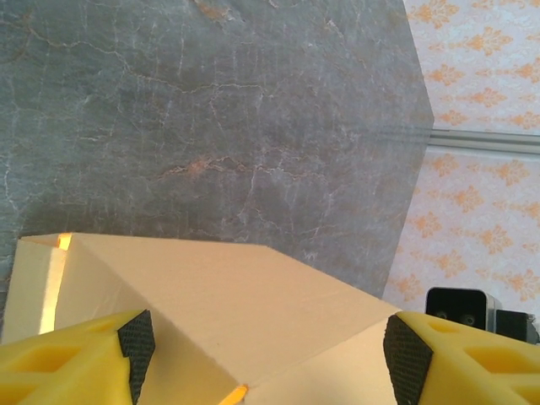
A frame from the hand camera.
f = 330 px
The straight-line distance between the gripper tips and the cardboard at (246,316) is 2.5 centimeters.
